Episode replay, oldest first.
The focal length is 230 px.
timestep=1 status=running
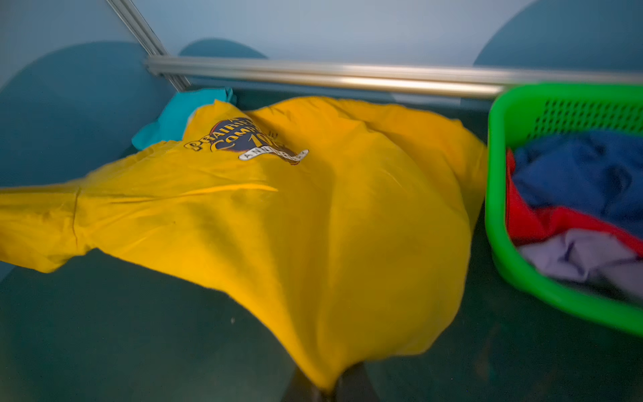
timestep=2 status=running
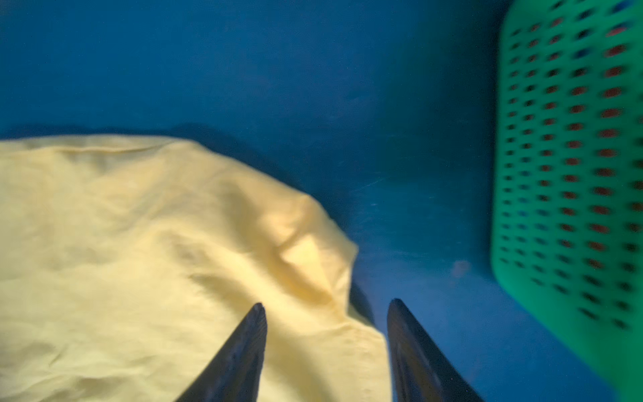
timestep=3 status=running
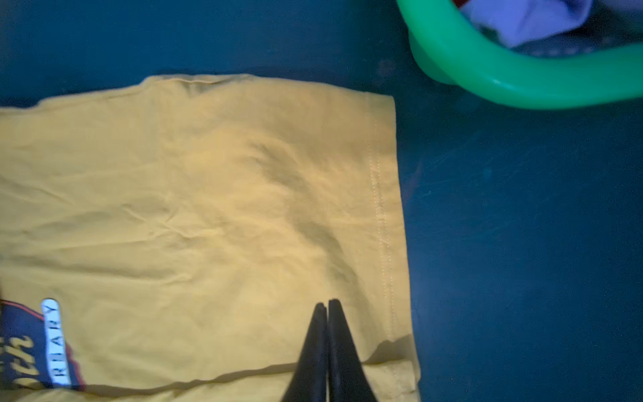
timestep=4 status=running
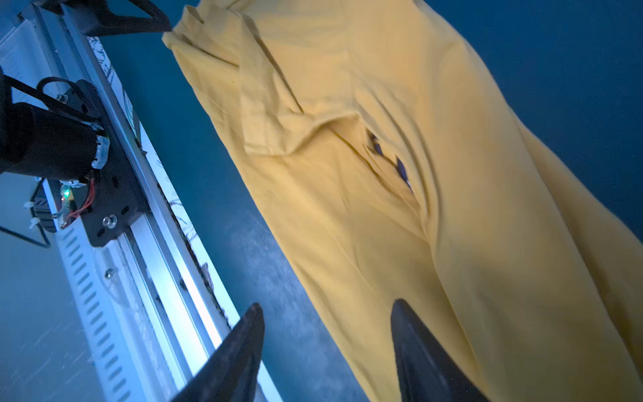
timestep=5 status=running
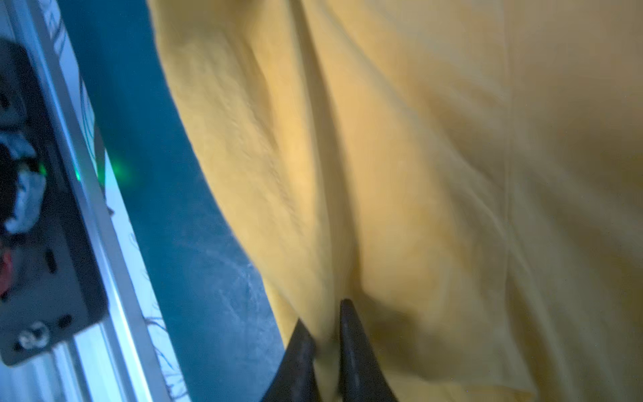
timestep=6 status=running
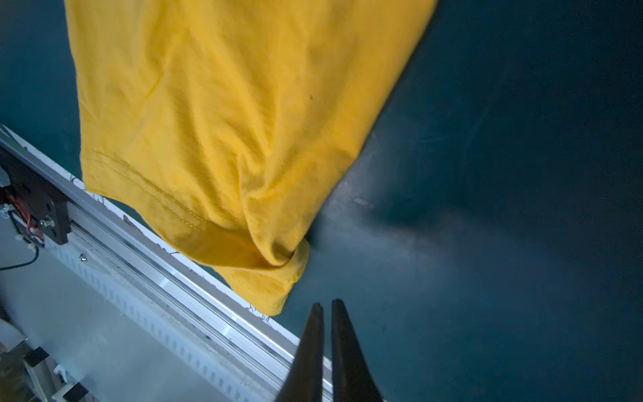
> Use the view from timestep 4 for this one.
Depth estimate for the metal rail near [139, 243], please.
That's 23.6 centimeters.
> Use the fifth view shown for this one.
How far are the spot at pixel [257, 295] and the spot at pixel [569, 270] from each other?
The distance is about 14.8 centimeters.
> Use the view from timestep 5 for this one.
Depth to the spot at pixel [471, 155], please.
10.1 centimeters or so.
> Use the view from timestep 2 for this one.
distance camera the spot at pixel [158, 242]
Estimated at 12.7 centimeters.
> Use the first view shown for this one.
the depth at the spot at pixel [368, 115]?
The depth is 38.8 centimeters.
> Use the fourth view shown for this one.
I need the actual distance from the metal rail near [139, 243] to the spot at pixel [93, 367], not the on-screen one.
I get 11.6 centimeters.
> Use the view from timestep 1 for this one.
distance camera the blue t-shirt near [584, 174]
Approximately 22.8 centimeters.
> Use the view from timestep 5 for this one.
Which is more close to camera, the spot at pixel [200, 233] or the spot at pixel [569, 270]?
That's the spot at pixel [569, 270].
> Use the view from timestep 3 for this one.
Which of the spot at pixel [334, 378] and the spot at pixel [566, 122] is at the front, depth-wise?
The nearer one is the spot at pixel [334, 378].
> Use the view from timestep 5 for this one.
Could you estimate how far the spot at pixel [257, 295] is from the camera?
Close to 12.9 centimeters.
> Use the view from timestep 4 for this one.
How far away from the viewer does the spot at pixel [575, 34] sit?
Maybe 18.0 centimeters.
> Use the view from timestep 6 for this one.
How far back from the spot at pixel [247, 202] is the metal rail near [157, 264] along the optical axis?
9.5 centimeters more distance.
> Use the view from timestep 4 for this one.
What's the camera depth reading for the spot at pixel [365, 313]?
I'd estimate 17.6 centimeters.
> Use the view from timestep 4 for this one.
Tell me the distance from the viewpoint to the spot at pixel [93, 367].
Its depth is about 22.1 centimeters.
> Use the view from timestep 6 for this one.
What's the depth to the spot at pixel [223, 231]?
Depth: 14.7 centimeters.
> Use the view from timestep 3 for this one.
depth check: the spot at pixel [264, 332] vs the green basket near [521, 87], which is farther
The spot at pixel [264, 332] is farther.
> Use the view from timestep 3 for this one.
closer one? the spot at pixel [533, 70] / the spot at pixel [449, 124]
I'd say the spot at pixel [533, 70].
